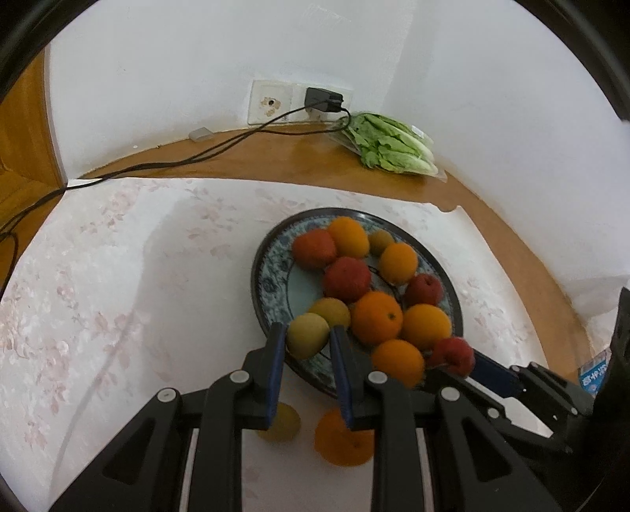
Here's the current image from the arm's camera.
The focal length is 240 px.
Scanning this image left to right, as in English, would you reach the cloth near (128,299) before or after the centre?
before
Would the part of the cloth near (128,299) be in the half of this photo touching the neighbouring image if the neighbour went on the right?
no
